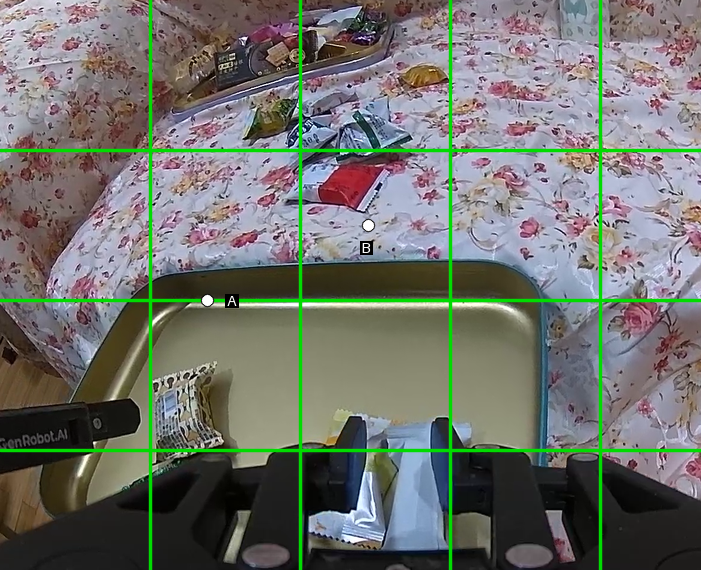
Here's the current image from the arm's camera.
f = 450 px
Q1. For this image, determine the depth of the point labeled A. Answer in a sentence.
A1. Measured from the camera, the point labeled A is 0.353 meters away.

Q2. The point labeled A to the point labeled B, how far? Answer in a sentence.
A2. As the crow flies, the point labeled A to the point labeled B is 0.144 meters.

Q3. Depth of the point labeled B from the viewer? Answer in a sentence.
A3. The distance from the camera to the point labeled B is 0.317 meters.

